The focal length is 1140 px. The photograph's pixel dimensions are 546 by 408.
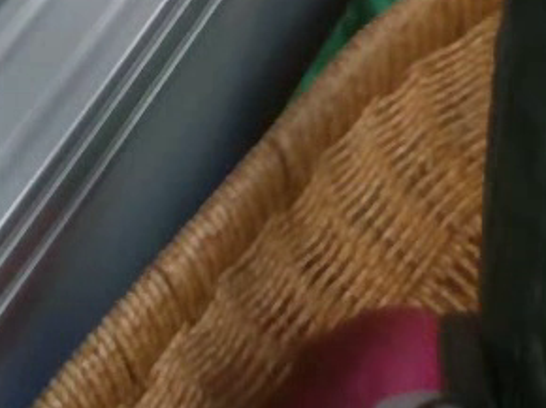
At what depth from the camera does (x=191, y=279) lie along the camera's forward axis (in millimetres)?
327

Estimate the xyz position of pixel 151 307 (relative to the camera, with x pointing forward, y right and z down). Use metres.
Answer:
(0.320, -0.033, 0.029)

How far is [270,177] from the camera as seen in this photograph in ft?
1.105

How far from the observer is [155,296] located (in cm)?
32.1

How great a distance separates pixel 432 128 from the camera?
35.9cm

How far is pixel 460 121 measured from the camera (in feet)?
1.184

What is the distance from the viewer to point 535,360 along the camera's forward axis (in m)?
0.155

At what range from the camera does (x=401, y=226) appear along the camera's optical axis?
13.74 inches

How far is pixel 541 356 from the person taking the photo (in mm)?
155

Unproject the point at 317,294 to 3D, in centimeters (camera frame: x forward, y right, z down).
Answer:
(34.0, 1.3, 2.7)

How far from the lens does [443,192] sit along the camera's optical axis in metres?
0.354

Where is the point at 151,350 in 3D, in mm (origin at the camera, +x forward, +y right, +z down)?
(321, -33, 41)
